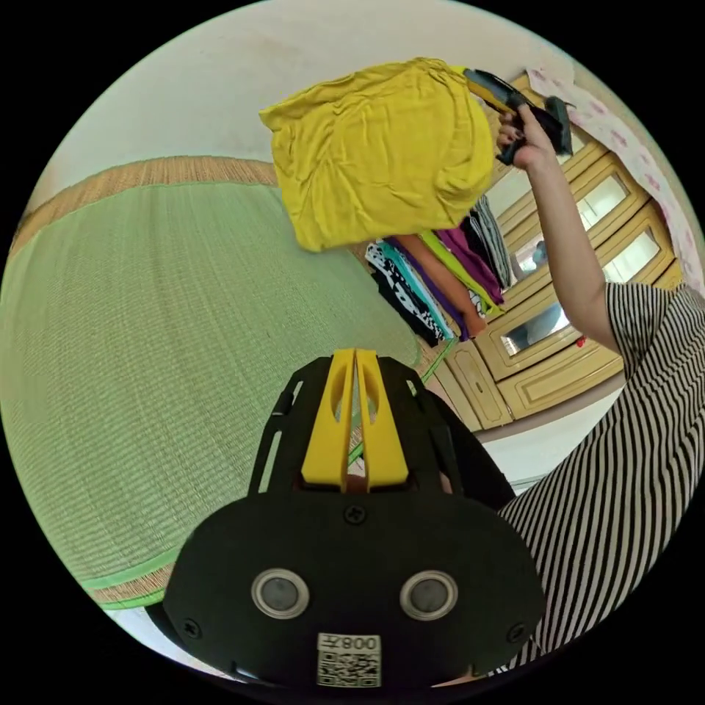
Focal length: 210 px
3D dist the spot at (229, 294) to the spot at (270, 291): 0.084 metres
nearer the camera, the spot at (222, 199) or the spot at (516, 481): the spot at (222, 199)
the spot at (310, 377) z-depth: 0.099 metres
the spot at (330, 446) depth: 0.071 metres
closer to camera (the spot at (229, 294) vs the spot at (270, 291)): the spot at (229, 294)
